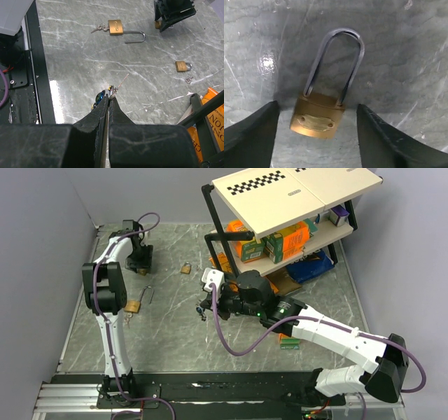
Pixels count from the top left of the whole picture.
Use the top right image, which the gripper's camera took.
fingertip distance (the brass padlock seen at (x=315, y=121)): 0.01 metres
